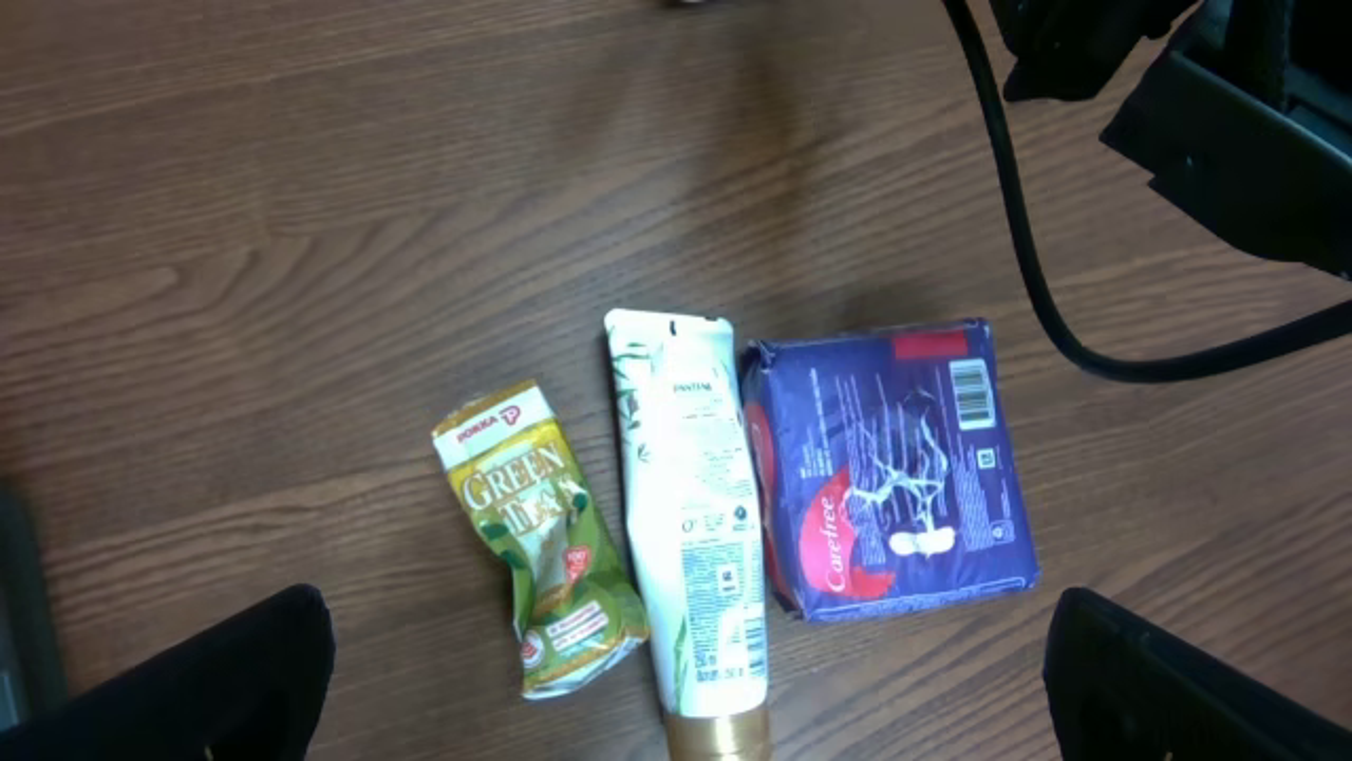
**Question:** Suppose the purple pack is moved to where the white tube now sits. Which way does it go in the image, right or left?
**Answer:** left

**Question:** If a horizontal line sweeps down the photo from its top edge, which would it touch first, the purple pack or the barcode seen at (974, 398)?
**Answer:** the barcode

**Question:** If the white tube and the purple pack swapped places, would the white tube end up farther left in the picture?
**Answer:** no

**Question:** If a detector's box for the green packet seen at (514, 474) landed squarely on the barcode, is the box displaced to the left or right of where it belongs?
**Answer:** right

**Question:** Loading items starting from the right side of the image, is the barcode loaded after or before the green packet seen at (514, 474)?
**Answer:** before

